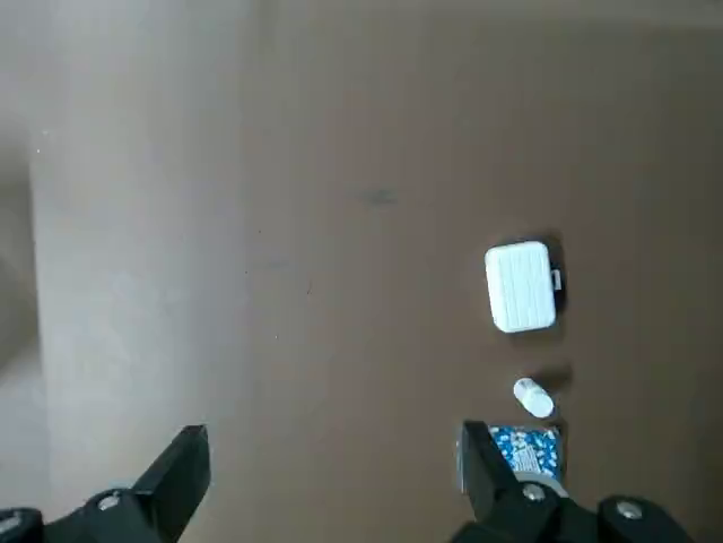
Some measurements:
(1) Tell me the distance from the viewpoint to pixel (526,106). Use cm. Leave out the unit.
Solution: 54.4
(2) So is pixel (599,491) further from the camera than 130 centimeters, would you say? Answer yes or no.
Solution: no
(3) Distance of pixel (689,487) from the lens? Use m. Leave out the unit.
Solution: 0.598
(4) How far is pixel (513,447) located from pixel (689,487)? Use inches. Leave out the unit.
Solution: 10.0
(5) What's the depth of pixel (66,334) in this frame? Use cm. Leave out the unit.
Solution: 58.1
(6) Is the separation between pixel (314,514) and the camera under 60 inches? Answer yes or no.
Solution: yes
